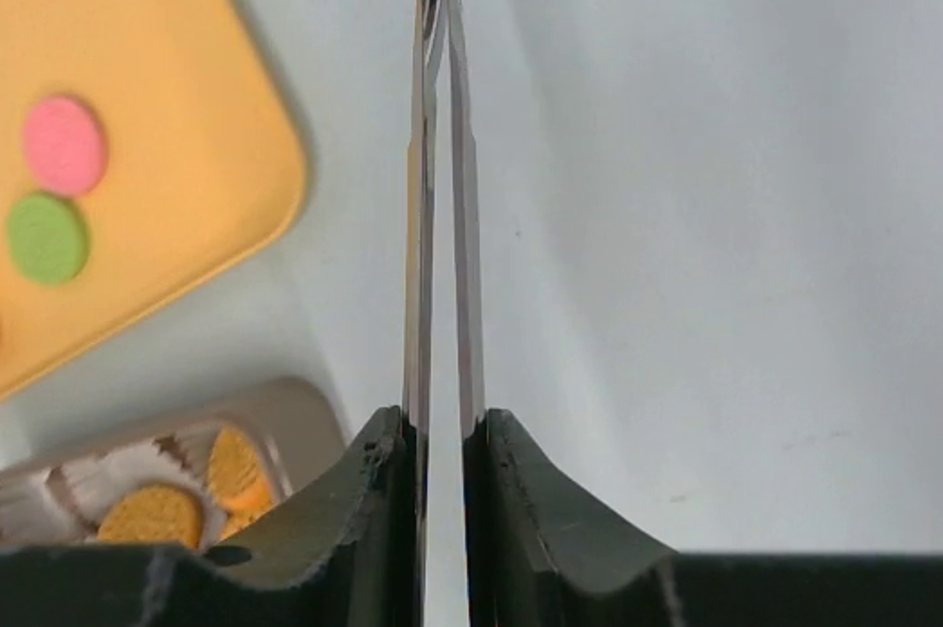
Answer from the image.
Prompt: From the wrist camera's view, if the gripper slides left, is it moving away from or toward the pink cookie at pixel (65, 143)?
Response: Toward.

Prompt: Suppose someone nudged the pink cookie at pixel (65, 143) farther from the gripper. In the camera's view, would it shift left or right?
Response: Left.

